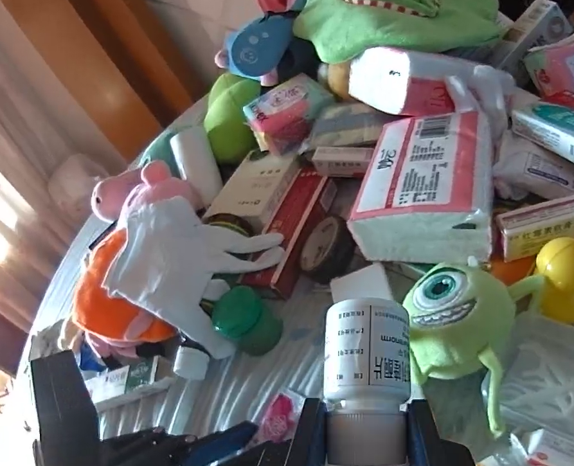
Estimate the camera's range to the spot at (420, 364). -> approximately 18.0 centimetres
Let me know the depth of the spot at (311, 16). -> approximately 36.5 centimetres
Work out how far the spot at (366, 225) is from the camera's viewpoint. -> approximately 24.1 centimetres
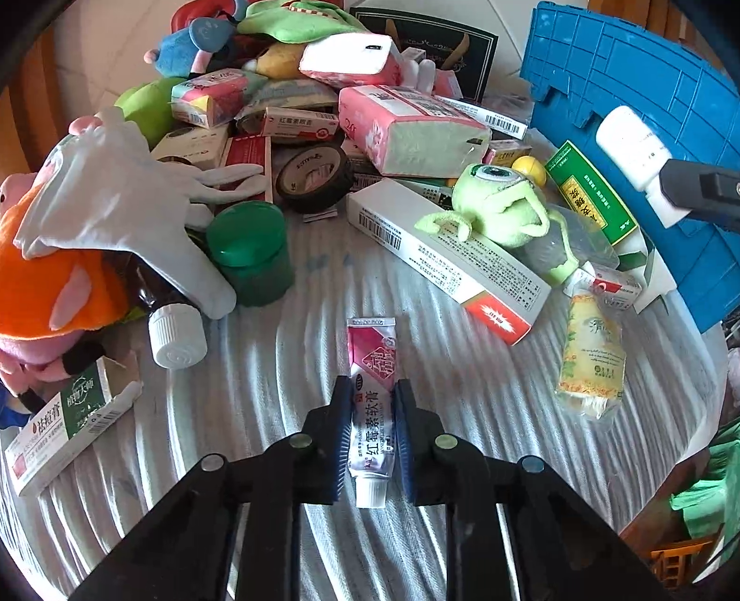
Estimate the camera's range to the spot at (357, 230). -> approximately 18.4 centimetres
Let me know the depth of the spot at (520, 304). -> approximately 13.5 centimetres
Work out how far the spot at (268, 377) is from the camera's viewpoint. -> approximately 12.2 centimetres
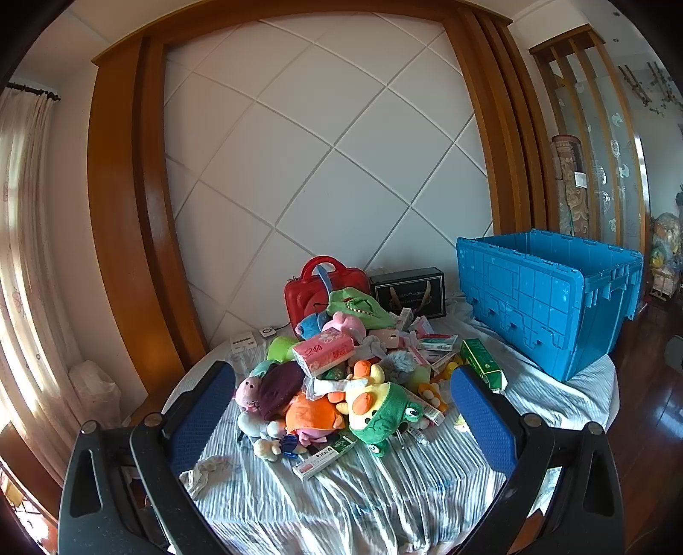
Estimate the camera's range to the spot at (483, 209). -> approximately 112.3 centimetres
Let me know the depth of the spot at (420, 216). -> approximately 109.4 centimetres
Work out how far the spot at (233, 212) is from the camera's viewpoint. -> approximately 98.3 centimetres
